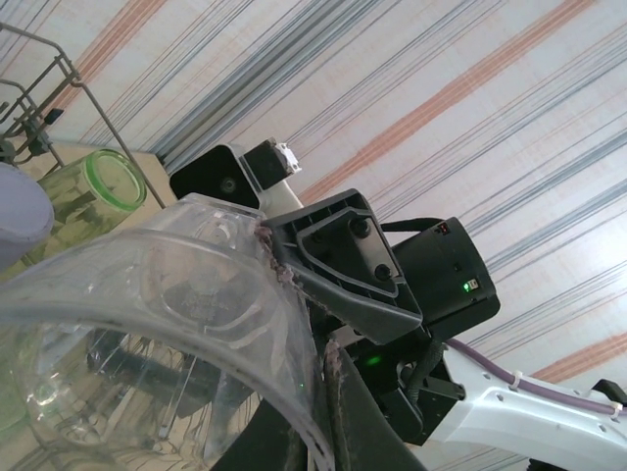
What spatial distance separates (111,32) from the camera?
48.2cm

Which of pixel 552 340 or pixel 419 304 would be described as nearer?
pixel 419 304

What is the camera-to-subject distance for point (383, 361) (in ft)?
0.857

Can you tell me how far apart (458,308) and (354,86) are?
571 millimetres

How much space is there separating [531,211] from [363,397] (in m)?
0.715

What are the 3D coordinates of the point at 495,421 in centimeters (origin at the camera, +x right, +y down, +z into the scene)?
(14.1, 14.2, 28.6)

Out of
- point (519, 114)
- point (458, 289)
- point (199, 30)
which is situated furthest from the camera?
point (519, 114)

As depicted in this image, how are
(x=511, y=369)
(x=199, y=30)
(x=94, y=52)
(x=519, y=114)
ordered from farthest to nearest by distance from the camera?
(x=511, y=369)
(x=519, y=114)
(x=199, y=30)
(x=94, y=52)

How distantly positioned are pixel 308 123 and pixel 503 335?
548 millimetres

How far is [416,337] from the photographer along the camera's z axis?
0.840ft

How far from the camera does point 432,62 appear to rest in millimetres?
680

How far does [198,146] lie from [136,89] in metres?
0.213

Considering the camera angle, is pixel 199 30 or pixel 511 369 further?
pixel 511 369

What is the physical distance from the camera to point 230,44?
25.30 inches

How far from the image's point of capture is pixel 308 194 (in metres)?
0.770

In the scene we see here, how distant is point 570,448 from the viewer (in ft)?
0.977

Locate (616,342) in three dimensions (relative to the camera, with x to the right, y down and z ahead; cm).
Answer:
(53.8, 19.2, 66.2)

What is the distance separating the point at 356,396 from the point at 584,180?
74.4cm

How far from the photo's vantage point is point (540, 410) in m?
0.291

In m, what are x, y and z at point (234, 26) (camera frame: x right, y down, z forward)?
(-0.121, -0.332, 0.612)

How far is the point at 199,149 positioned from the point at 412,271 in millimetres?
665

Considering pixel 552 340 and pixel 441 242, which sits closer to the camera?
pixel 441 242

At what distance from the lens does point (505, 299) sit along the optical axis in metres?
0.701
